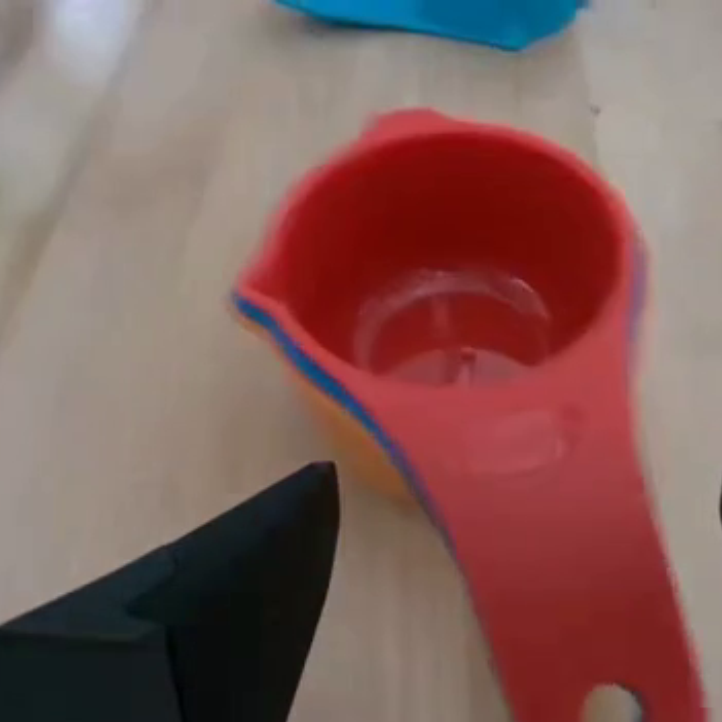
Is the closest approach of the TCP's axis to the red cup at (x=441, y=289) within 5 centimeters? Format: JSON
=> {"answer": true}
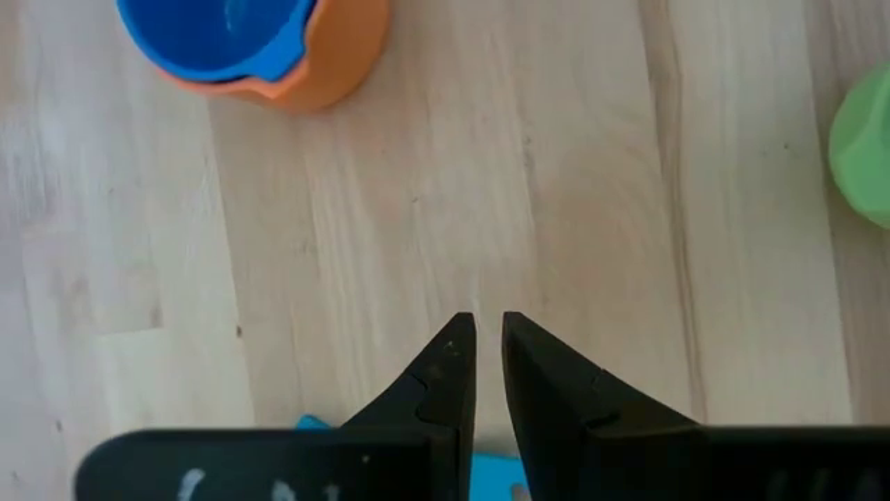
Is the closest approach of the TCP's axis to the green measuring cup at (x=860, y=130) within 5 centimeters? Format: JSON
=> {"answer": false}
